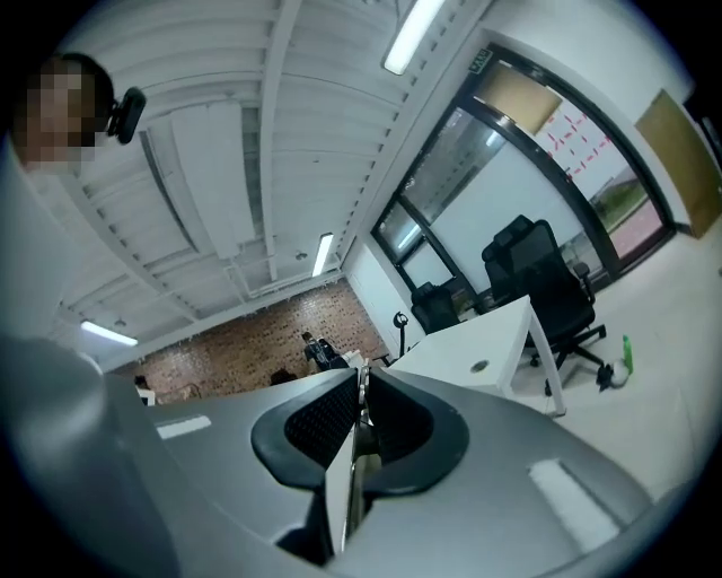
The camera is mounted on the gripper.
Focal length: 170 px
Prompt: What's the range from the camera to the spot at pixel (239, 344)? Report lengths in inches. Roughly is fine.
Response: 105 in

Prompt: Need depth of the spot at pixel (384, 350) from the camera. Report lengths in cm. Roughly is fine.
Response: 370 cm

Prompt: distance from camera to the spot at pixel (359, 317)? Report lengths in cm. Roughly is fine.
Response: 386 cm

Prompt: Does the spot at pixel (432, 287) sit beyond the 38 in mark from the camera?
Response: yes

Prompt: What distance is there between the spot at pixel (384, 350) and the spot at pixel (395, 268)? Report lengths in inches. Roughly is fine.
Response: 76 in

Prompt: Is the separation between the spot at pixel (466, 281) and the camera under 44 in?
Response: no

